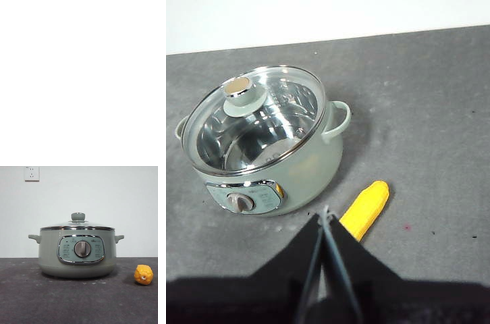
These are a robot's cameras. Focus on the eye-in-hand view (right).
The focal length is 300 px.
How far are the fingers' ends from the pot at pixel [308, 172], in cm?
Answer:
31.8 cm
From the wrist camera, does the corn at pixel [365, 209] show up left or right of the gripper?
Answer:
right
Teleop check — nudging the hand 21 cm forward, would it still be short of the corn at pixel [365, 209]?
Answer:
yes
